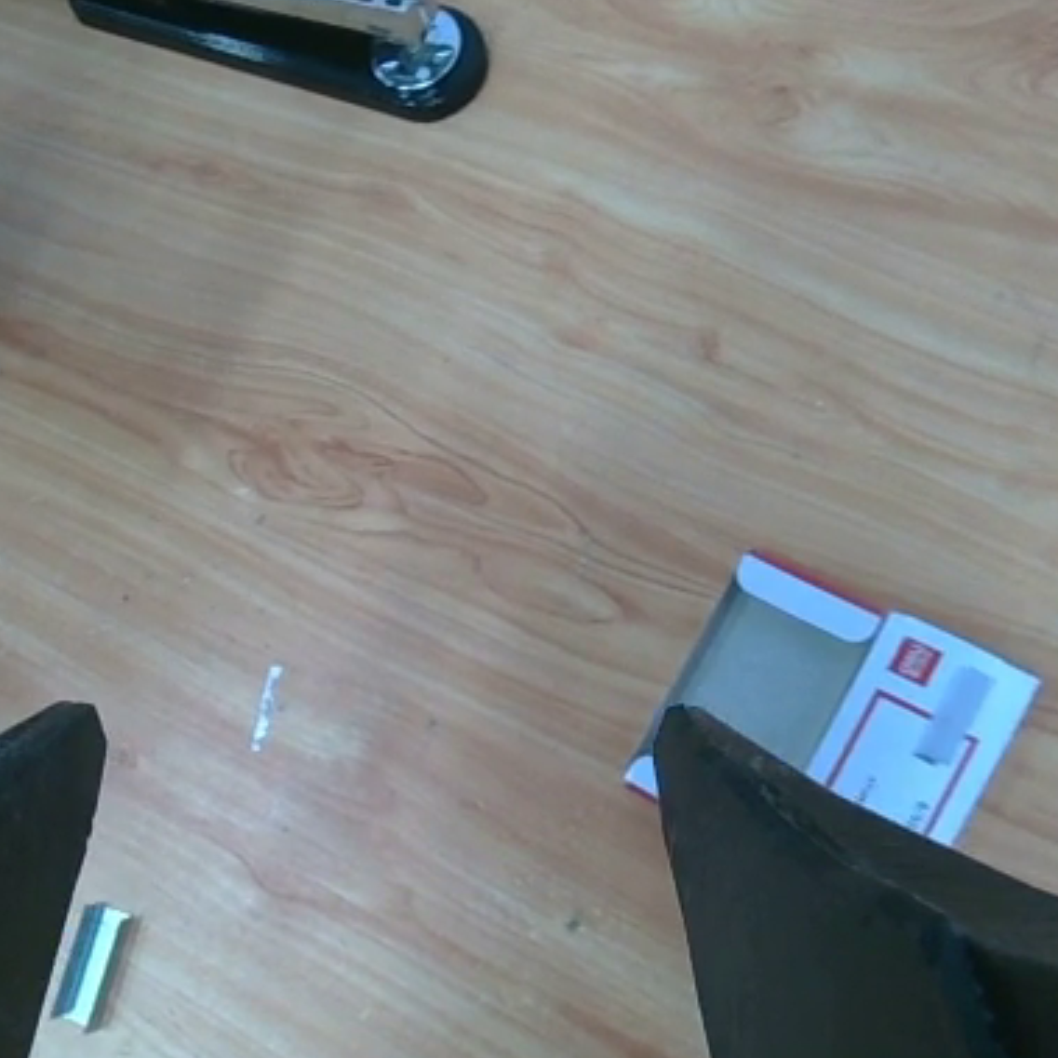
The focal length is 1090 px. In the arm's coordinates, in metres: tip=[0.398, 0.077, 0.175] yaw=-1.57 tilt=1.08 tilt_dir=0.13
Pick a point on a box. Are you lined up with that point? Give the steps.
Box: at (886, 707)
Where the gripper would land, going straight down: (529, 772)
Gap right in the image ≈ 0.092 m
Gap up in the image ≈ 0.014 m
Image right, in the arm's axes = (cos(yaw), sin(yaw)) = (cos(-1.57), sin(-1.57)) = (0.001, -1.000)
Image up, in the arm's axes = (-sin(yaw), cos(yaw)) = (1.000, 0.001)
Move = gap right · image right + gap up · image up = 0.092 · (0.001, -1.000) + 0.014 · (1.000, 0.001) = (0.014, -0.092) m
Target = tip + move = (0.398, 0.077) + (0.014, -0.092) = (0.412, -0.015) m
Length of the move = √(0.014² + (-0.092)²) = 0.093 m
Lined up (within 0.02 m)? 0.093 ≥ 0.02, so no
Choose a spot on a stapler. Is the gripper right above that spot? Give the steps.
Stapler: at (333, 23)
Where the gripper would land, going straight down: (529, 772)
Gap right in the image ≈ -0.053 m
Gap up in the image ≈ 0.227 m
Image right, in the arm's axes = (cos(yaw), sin(yaw)) = (cos(-1.57), sin(-1.57)) = (0.001, -1.000)
Image up, in the arm's axes = (-sin(yaw), cos(yaw)) = (1.000, 0.001)
Move = gap right · image right + gap up · image up = -0.053 · (0.001, -1.000) + 0.227 · (1.000, 0.001) = (0.227, 0.053) m
Target = tip + move = (0.398, 0.077) + (0.227, 0.053) = (0.625, 0.130) m
Length of the move = √(0.227² + 0.053²) = 0.233 m
Lined up (within 0.02 m)? 0.233 ≥ 0.02, so no
